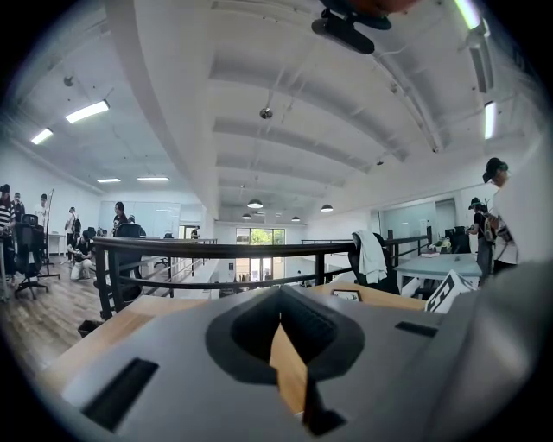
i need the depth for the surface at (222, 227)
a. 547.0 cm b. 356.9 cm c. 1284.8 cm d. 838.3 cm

a

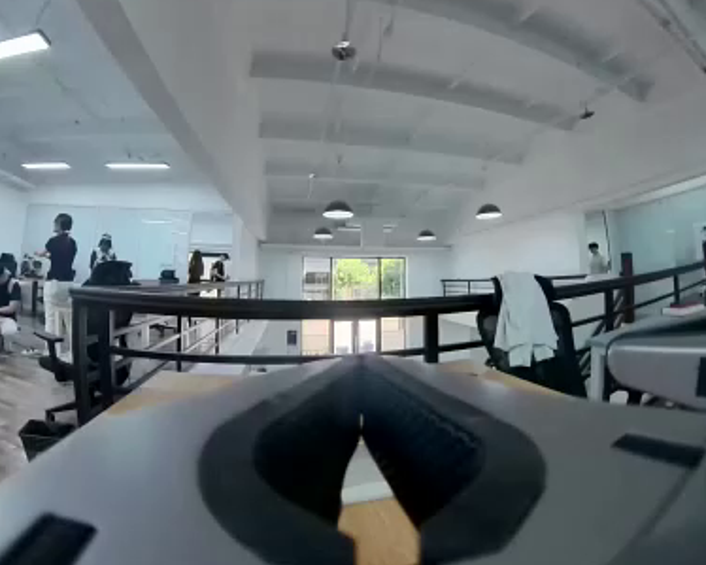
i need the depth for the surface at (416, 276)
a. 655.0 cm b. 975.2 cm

a

